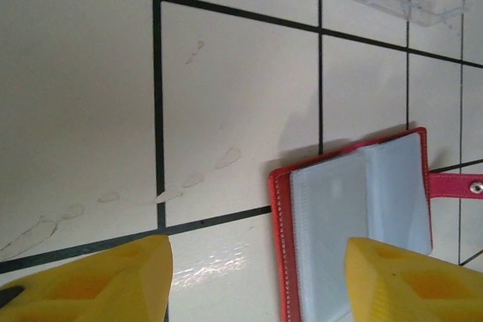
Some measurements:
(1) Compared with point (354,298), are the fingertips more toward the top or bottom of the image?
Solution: The fingertips are closer to the top edge than point (354,298).
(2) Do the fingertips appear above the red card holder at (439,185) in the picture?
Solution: No.
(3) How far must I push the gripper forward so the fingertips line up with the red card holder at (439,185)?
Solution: Approximately 15.4 cm.
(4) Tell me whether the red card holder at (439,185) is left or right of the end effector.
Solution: Right, no doubt.
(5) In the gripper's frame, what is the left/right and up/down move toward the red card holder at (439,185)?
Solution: The gripper should go 15.2 cm to the right and 8.6 cm down.
